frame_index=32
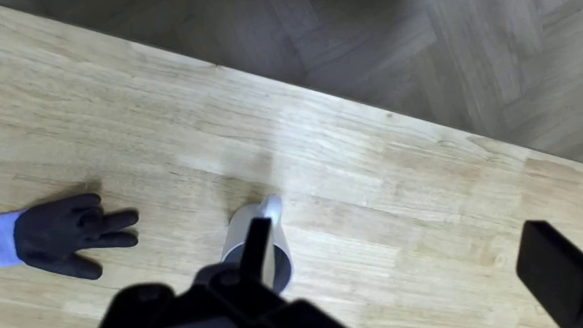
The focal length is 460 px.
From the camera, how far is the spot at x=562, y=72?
1.32 m
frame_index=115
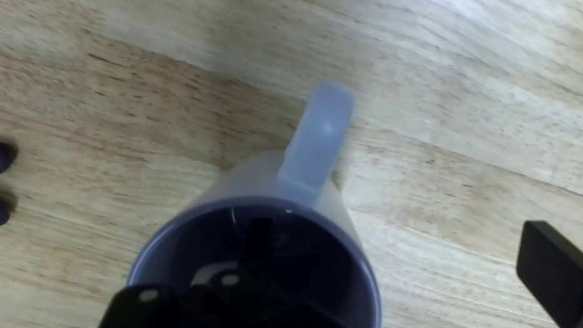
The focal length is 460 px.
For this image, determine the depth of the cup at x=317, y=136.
0.16 m
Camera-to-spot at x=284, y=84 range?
0.26 m
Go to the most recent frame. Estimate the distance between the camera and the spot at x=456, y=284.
0.28 m
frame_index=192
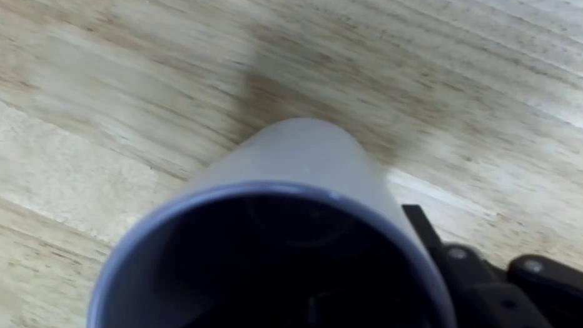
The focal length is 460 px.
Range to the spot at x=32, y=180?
0.25 m
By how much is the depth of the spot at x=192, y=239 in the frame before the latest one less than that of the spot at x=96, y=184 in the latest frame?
0.04 m
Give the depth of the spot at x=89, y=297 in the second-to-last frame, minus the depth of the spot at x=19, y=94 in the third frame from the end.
-0.27 m
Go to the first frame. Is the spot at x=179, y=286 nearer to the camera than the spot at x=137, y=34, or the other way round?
the spot at x=179, y=286
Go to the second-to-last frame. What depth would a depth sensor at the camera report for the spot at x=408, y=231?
0.27 m
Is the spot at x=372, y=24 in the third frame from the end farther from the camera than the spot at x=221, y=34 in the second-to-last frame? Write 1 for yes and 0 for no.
1
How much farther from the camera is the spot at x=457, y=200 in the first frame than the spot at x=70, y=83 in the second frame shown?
0.39 m
